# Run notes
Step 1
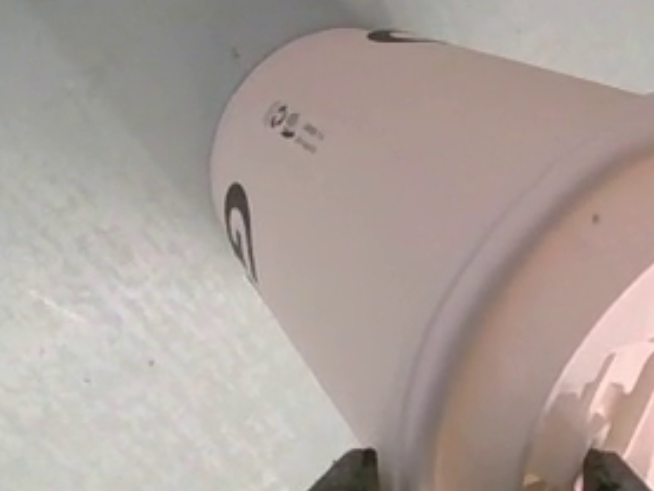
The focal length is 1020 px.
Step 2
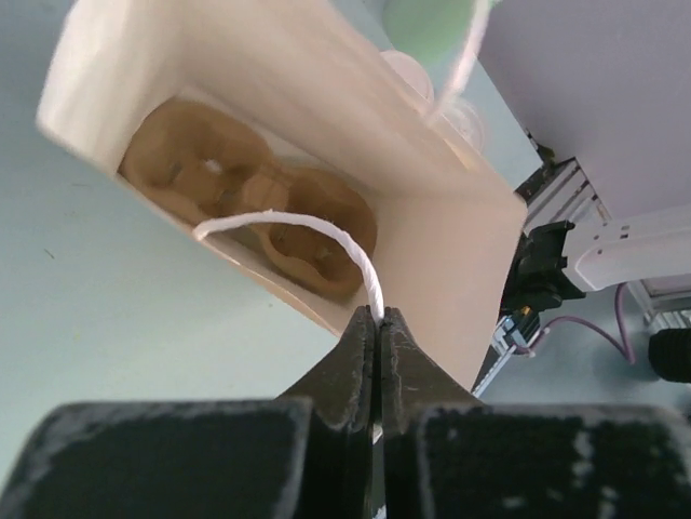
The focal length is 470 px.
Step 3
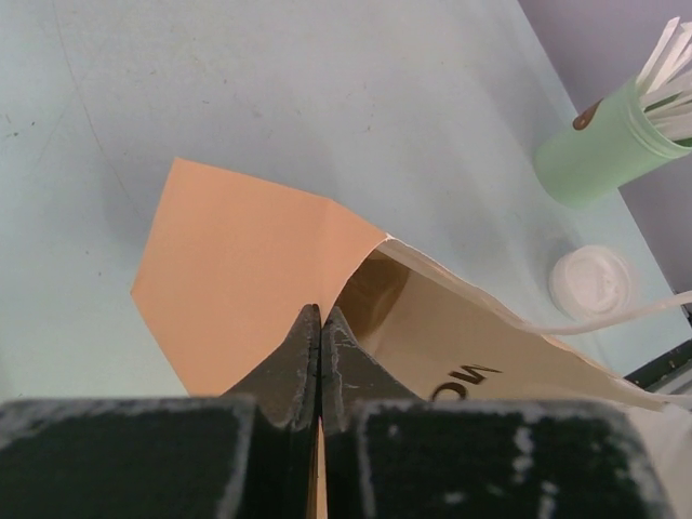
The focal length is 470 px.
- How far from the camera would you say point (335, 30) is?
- 60.4 centimeters
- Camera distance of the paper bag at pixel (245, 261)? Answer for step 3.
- 18.5 centimeters
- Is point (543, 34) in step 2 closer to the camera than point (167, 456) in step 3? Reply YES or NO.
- NO
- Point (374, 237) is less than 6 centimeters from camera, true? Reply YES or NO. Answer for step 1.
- NO
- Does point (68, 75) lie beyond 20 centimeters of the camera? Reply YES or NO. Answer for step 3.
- YES
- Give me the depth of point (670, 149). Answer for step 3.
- 52.1 centimeters
